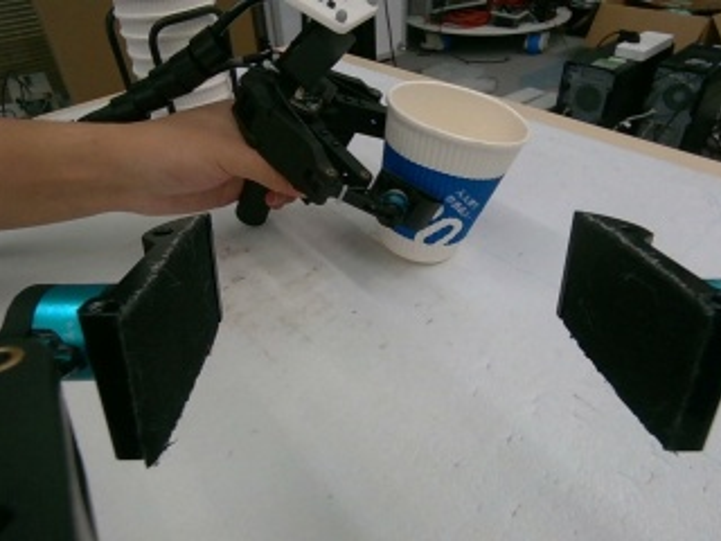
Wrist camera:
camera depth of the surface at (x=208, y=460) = 22 cm.
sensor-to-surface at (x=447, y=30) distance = 284 cm.
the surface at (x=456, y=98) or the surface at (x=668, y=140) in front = The surface at (x=456, y=98).
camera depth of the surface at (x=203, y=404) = 24 cm.
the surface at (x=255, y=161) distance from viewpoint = 28 cm.
